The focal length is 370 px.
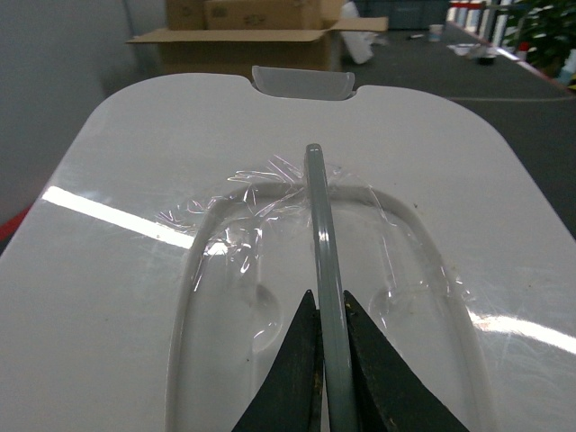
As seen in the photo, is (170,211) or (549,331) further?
(170,211)

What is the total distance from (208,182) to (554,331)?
0.145 meters

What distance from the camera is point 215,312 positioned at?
12.3cm

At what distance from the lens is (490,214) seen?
16.1cm

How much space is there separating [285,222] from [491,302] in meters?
0.083

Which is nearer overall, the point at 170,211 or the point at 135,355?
the point at 135,355

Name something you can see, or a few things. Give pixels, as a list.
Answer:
- grey latch (303, 83)

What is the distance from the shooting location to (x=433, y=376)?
11.4 centimetres

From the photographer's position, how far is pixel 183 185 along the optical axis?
6.31 inches

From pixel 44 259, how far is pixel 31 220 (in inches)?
0.86

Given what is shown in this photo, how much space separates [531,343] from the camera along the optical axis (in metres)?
0.120

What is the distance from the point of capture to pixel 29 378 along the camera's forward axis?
108 millimetres

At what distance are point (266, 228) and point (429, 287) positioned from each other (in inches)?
2.62

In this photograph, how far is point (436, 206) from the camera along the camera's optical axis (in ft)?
0.530

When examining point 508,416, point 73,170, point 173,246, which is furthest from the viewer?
point 73,170

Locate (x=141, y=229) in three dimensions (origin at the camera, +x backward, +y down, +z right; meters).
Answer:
(-0.143, 0.002, -0.061)

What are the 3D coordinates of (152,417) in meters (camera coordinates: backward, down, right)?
(-0.102, 0.054, -0.040)

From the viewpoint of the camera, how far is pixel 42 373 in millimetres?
108
